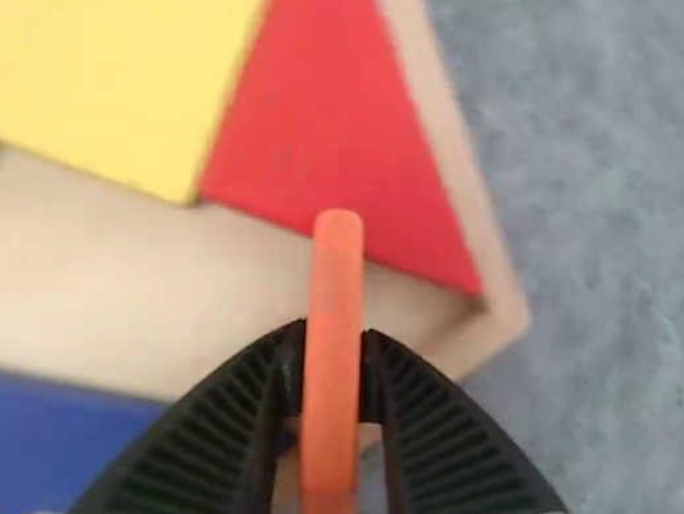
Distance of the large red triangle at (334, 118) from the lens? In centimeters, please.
12.0 cm
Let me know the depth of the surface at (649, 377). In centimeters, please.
17.6 cm
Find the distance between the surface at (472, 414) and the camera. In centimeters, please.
9.8 cm
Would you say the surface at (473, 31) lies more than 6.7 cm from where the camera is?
yes
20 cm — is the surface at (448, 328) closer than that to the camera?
yes
